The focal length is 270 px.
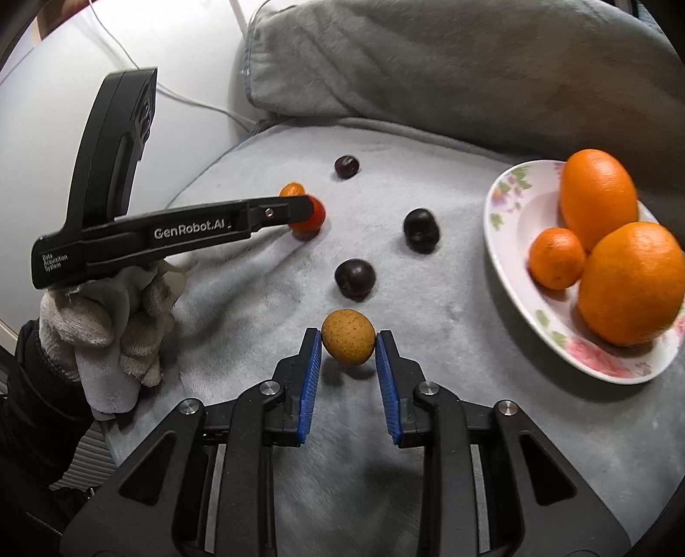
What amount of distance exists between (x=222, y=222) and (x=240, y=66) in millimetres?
401

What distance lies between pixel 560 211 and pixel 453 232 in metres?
0.095

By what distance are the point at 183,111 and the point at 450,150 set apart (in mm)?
377

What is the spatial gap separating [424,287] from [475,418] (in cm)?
9.9

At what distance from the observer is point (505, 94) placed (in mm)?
156

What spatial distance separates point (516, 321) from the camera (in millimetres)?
126

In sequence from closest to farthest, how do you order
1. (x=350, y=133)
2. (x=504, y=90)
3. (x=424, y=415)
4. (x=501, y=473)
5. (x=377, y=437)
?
(x=501, y=473)
(x=424, y=415)
(x=377, y=437)
(x=504, y=90)
(x=350, y=133)

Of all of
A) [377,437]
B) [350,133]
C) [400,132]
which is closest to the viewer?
[377,437]

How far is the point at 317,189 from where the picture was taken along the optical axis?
244 mm

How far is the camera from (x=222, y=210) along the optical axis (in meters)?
0.107

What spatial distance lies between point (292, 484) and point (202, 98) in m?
0.471

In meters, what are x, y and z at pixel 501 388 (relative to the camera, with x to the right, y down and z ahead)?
(0.080, 0.056, 0.109)

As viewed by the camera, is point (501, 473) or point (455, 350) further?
point (455, 350)

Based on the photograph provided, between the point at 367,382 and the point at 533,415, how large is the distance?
0.297 feet

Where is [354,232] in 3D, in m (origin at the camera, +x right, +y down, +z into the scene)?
(0.009, -0.035, 0.199)

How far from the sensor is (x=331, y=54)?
0.236 m

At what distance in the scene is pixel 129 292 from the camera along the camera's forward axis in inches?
4.53

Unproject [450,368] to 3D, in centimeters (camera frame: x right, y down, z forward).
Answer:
(5.5, 4.7, 12.4)

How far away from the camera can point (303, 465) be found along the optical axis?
10.8cm

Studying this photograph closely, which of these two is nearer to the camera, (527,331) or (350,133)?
(527,331)

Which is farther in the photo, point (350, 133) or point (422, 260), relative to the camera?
point (350, 133)

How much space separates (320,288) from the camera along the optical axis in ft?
0.576

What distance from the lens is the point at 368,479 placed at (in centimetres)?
9.8
